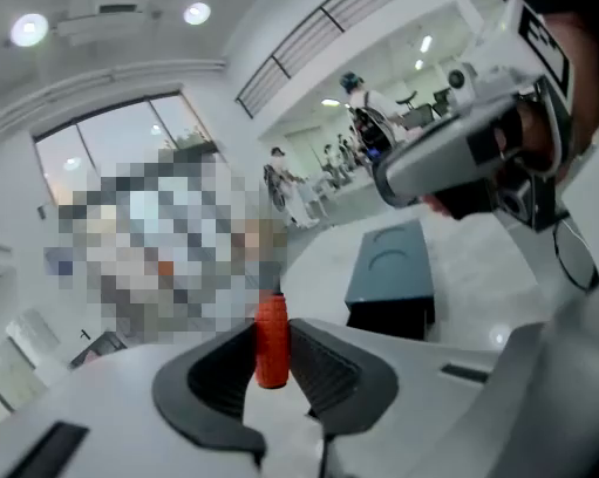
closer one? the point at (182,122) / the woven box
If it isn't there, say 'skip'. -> skip
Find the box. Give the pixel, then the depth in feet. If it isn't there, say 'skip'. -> (390,316), 1.0 ft
